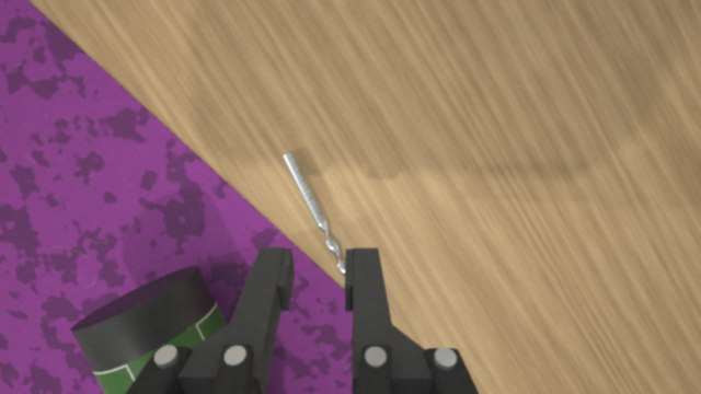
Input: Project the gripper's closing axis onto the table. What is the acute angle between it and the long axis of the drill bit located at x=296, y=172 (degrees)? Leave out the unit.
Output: 64
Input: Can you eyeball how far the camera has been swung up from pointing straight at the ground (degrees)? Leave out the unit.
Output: 10
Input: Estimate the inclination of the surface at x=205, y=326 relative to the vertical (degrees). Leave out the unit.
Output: 14
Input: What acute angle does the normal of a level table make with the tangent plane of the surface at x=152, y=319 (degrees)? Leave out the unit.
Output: 52
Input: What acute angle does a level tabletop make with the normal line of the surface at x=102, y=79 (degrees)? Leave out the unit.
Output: 89
